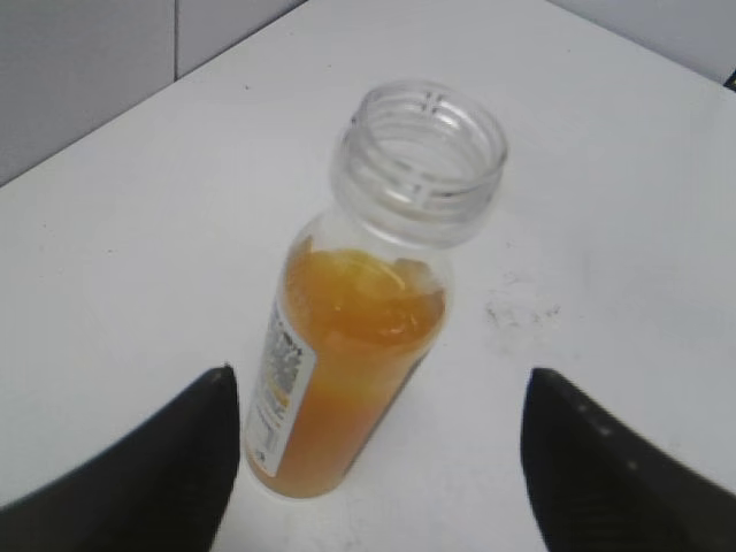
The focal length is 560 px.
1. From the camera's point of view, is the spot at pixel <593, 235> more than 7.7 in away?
Yes.
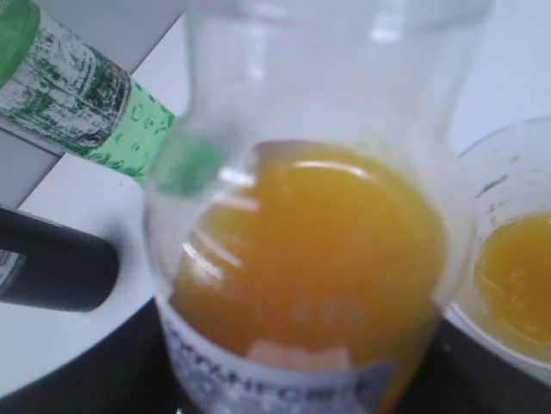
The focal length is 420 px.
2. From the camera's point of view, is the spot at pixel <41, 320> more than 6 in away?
Yes.
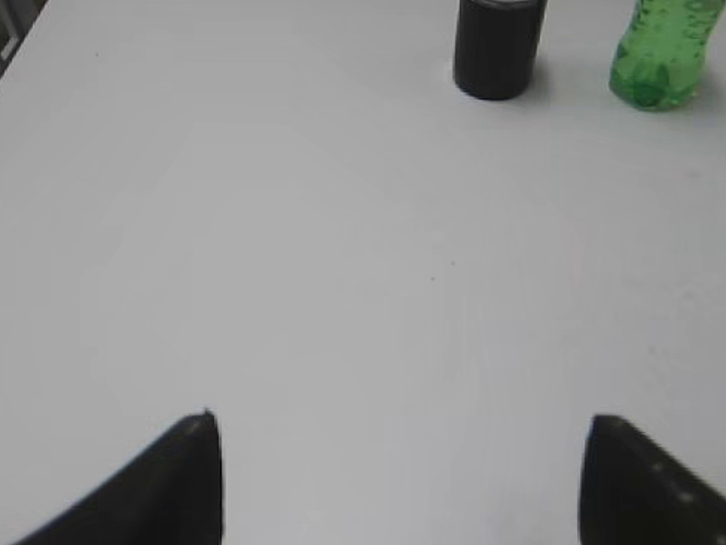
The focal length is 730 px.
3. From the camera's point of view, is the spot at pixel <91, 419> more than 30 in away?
No.
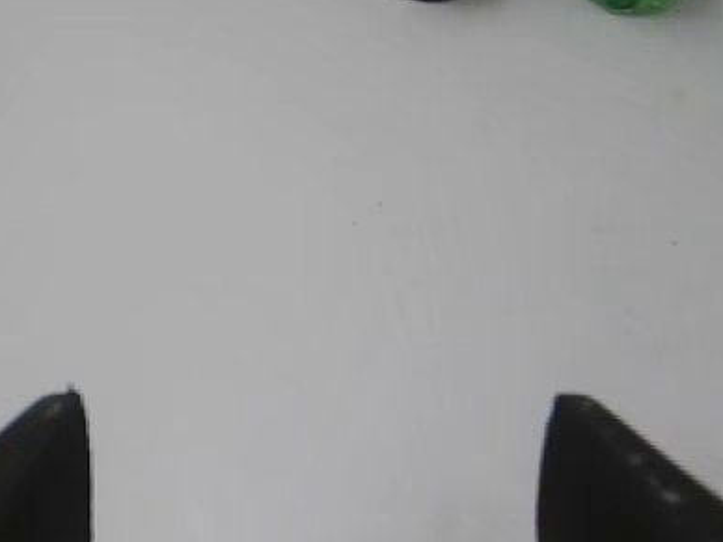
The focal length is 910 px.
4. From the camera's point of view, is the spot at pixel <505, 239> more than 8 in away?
Yes.
